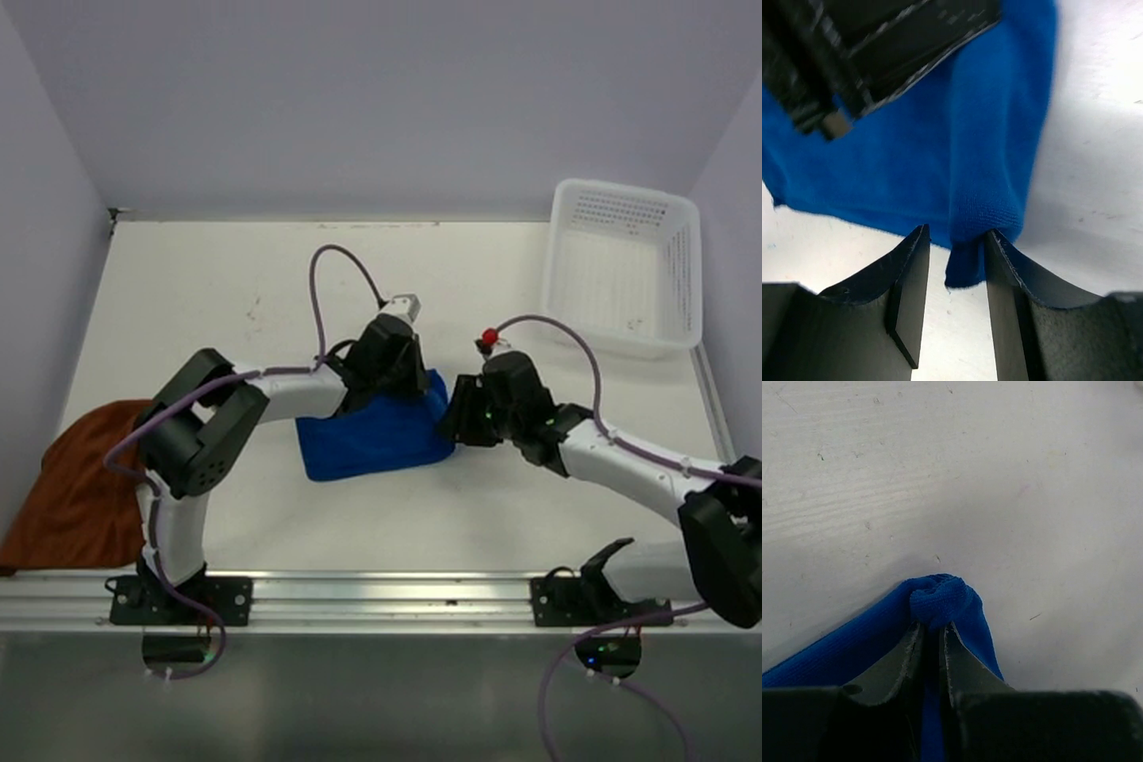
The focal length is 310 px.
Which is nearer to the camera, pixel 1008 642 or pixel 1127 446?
pixel 1008 642

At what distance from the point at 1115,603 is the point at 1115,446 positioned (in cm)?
12.4

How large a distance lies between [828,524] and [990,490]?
0.311ft

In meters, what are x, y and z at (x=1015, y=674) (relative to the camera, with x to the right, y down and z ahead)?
(0.041, 0.067, 0.201)

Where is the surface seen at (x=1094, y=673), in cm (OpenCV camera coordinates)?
(11.1, 8.0, 23.9)

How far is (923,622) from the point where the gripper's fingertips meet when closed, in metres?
0.01

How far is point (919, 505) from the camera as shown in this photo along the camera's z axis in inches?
6.53

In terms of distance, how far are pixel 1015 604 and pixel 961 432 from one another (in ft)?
0.36

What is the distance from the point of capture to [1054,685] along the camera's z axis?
0.22 metres

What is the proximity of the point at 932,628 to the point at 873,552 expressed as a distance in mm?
51

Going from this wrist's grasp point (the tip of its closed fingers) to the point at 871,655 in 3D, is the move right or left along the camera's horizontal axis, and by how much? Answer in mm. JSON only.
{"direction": "left", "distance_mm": 32}

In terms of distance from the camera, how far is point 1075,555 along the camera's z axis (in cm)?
22.4

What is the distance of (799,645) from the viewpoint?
0.460ft

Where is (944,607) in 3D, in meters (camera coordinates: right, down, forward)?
(-0.003, 0.016, 0.139)

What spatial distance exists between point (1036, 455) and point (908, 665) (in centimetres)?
16.7

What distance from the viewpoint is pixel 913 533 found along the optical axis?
0.17m

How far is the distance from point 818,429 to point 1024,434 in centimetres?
12.4

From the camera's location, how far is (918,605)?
0.14 metres

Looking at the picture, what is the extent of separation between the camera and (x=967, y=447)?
17.8cm

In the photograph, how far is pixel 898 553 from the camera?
0.529ft

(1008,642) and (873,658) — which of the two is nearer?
(873,658)

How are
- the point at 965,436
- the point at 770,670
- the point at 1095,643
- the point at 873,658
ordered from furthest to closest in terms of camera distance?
the point at 1095,643 → the point at 965,436 → the point at 873,658 → the point at 770,670

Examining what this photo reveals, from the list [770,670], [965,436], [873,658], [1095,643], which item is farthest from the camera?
[1095,643]

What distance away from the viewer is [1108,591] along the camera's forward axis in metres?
0.24

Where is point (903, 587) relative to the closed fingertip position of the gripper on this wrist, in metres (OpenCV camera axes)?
(-0.017, -0.017, 0.010)

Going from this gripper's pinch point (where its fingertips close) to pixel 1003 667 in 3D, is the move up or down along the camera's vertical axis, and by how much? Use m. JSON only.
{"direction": "down", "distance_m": 0.036}

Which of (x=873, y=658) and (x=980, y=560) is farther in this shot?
(x=980, y=560)
